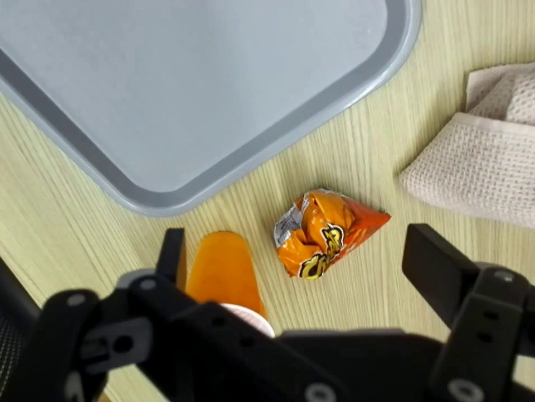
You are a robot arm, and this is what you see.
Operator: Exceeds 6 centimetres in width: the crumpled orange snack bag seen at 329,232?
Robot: Yes.
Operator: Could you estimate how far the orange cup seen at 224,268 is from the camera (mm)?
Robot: 367
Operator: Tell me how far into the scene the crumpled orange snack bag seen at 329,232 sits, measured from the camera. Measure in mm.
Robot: 358
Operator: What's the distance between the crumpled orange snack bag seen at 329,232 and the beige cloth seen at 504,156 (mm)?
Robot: 142
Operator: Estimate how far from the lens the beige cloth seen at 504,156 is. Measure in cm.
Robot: 30.5
